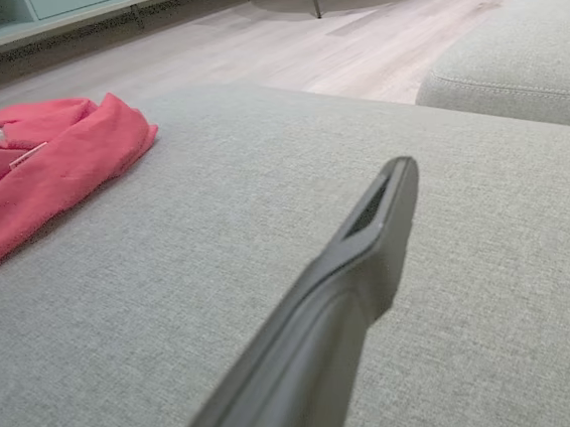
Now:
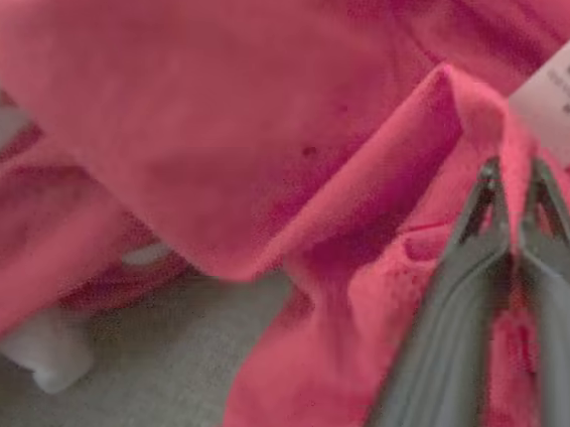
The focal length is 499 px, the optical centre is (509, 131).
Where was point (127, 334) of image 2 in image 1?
hidden
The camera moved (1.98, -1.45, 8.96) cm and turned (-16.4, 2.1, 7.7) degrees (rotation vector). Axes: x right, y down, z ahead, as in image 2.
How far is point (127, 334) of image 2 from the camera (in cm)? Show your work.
Same point in image 1: hidden, so can't triangulate
Estimated depth ≈ 14.0 cm
